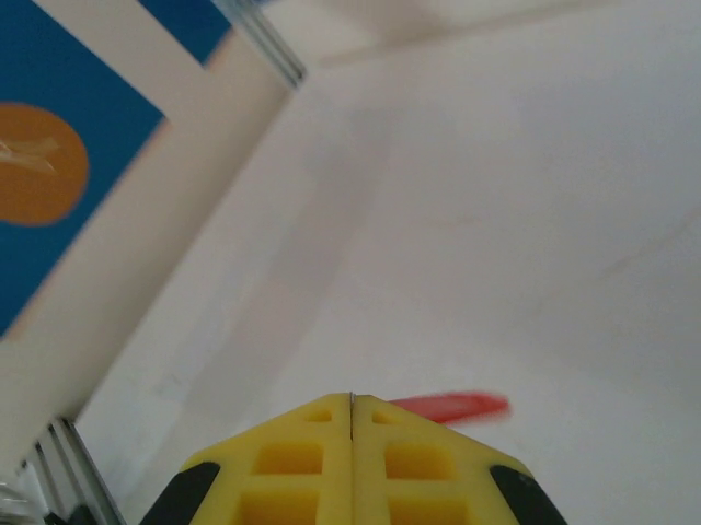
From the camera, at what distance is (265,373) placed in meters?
0.452

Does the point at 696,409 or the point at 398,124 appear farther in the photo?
the point at 398,124

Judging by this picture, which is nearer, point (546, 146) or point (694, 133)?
point (694, 133)

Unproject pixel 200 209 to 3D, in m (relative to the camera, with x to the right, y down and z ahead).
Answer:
(-0.262, -0.094, 0.763)

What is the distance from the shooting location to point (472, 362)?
32.9 centimetres

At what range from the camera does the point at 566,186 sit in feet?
1.186

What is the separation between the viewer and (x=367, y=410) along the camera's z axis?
0.081 metres

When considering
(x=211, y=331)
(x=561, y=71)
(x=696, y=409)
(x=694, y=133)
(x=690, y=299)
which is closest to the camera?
(x=696, y=409)

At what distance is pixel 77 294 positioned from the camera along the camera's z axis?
2.130 ft

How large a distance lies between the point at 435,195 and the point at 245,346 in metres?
0.269

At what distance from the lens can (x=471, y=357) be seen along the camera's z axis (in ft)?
1.089

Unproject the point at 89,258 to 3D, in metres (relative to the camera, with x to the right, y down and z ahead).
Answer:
(-0.396, -0.006, 0.653)

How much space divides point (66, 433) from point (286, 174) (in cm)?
49.8

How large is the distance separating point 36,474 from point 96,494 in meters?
0.177

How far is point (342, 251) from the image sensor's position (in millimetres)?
483

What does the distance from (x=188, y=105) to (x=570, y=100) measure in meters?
0.583

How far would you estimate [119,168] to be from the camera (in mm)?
663

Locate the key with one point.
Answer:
[451,408]
